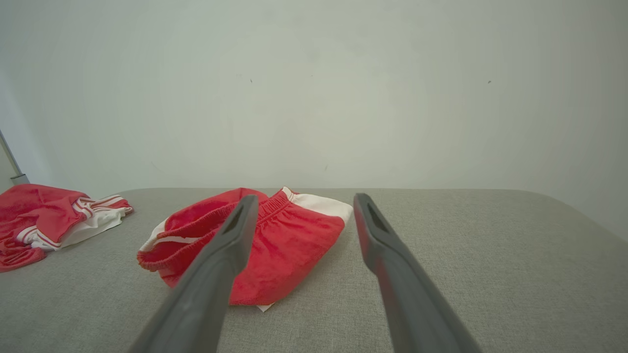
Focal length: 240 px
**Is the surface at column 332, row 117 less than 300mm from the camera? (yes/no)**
no

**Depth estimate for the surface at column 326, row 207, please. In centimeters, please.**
30.5cm

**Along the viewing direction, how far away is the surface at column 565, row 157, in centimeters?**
56.0cm

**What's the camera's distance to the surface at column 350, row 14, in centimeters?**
54.3cm

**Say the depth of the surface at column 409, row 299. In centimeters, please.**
6.5cm

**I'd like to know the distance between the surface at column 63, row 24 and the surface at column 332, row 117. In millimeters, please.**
874mm

